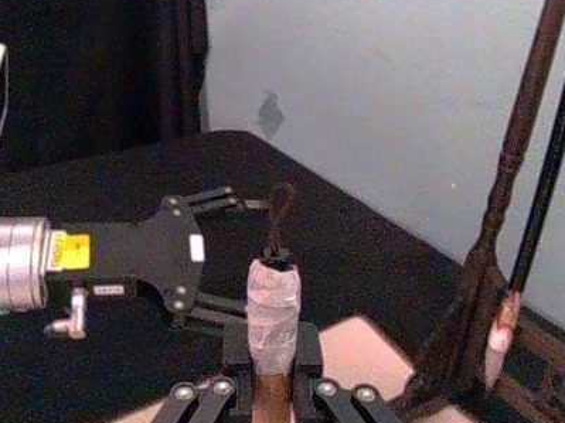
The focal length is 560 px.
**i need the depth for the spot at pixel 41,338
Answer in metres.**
0.467 m or so.

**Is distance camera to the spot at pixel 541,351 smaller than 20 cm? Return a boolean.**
false

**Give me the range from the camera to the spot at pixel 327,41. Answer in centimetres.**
I'd estimate 67.3 cm.

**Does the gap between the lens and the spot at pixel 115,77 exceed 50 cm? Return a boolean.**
true

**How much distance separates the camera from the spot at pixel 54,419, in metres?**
Roughly 0.398 m from the viewpoint.

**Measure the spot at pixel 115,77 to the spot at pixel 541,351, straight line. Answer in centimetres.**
I'd say 75.9 cm.

